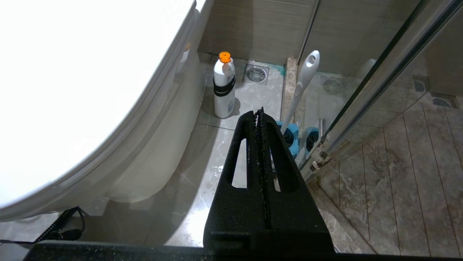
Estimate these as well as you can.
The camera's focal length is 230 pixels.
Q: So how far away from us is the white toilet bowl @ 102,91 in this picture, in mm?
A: 362 millimetres.
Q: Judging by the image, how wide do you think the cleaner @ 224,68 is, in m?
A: 0.065 metres.
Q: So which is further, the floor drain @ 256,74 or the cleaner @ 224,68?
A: The floor drain.
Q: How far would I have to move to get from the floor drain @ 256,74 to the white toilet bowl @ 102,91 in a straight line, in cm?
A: 69.4 centimetres.
